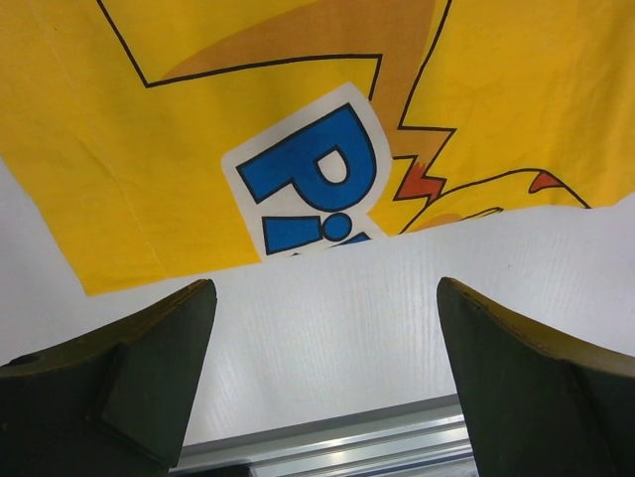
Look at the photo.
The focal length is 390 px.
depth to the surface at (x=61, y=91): 0.164 meters
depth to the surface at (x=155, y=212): 0.199 meters
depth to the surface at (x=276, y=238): 0.217 meters
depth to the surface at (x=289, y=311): 0.247 meters
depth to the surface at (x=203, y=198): 0.198 meters
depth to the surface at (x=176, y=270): 0.220 meters
